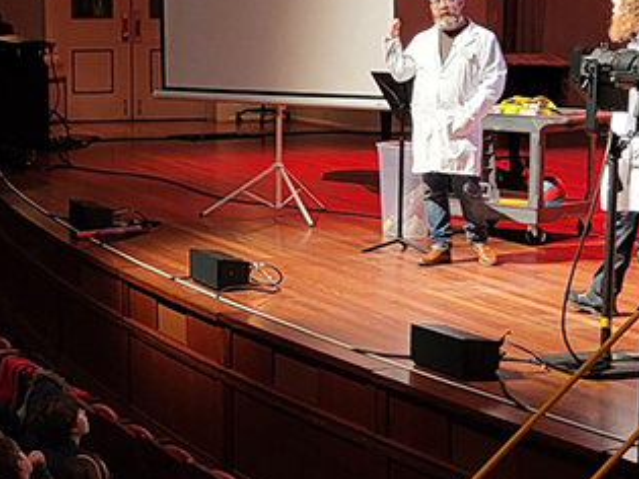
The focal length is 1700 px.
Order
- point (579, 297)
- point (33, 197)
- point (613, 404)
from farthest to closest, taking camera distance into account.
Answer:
1. point (33, 197)
2. point (579, 297)
3. point (613, 404)

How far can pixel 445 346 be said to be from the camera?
534 centimetres

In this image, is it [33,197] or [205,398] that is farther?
[33,197]

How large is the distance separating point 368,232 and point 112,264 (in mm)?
1485

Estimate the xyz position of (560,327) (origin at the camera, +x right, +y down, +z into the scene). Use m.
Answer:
(0.87, 0.32, 6.22)

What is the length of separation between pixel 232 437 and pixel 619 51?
2.14m

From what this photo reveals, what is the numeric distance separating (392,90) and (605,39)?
7061 mm

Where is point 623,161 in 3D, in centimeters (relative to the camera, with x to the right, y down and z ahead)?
(107, -27, 615)

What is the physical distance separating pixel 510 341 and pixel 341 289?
120 centimetres

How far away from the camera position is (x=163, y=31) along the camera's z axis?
9.20 m

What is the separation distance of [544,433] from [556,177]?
233 inches

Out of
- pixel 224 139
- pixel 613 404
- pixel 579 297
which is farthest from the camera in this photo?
pixel 224 139

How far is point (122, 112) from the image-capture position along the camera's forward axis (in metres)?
14.5

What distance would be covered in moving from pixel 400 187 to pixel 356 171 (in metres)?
3.09

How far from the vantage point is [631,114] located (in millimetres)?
5494

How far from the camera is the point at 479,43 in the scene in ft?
23.9

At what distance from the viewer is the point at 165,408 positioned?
7.13m

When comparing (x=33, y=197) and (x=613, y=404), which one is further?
(x=33, y=197)

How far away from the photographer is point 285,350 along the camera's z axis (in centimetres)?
600

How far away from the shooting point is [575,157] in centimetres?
1178

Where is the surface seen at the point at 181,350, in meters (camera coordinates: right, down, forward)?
(-0.56, 0.45, 6.90)

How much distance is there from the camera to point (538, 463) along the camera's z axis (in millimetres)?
4787

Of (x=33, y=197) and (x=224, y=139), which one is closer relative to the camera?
(x=33, y=197)
